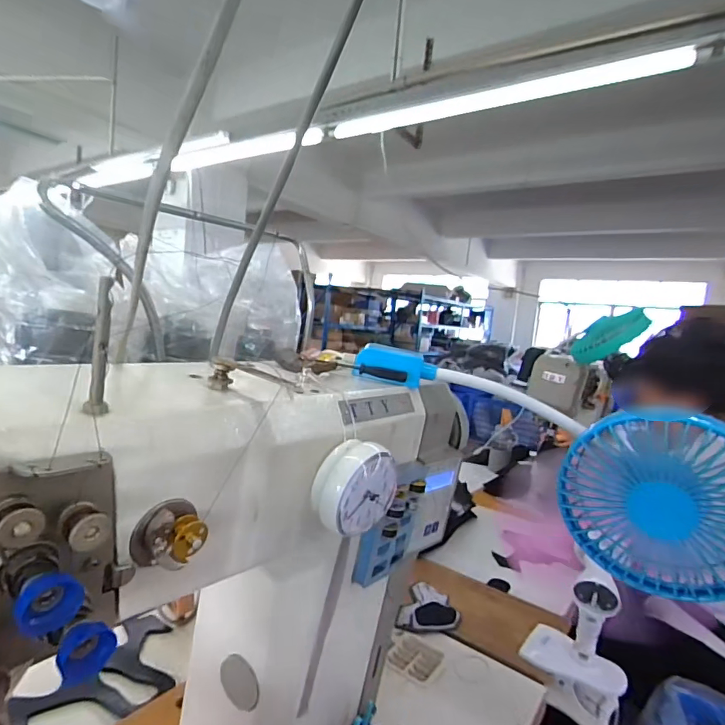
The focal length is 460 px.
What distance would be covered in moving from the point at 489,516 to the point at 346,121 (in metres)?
1.633

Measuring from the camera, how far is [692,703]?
99.7cm

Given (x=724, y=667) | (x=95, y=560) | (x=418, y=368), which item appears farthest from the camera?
(x=724, y=667)

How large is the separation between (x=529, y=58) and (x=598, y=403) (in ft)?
3.427

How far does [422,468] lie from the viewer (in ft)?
1.583

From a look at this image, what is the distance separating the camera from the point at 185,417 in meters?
0.264

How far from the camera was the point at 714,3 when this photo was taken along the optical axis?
97.9 cm

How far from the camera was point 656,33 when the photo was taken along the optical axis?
102.4 cm

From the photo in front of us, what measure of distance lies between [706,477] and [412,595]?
0.618 m

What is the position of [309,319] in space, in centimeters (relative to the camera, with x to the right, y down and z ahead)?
(-6.2, -5.1, 53.9)

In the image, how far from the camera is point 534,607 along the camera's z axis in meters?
0.866

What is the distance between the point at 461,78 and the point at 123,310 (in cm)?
148.5

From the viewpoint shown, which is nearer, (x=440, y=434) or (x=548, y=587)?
(x=440, y=434)

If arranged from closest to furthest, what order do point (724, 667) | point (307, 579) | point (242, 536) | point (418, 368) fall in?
point (242, 536) < point (307, 579) < point (418, 368) < point (724, 667)

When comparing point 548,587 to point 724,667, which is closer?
point 548,587

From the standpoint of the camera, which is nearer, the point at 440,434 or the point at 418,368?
the point at 418,368

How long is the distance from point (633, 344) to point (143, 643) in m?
1.207

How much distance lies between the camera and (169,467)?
257mm

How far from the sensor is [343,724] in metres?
0.516

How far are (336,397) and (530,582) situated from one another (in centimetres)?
91.6

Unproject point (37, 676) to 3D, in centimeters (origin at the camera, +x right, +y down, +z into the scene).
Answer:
(-41.8, 40.3, 58.9)

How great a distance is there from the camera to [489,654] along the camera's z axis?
0.750 meters

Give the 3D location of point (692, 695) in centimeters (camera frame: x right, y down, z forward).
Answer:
(71.4, 72.1, 99.1)
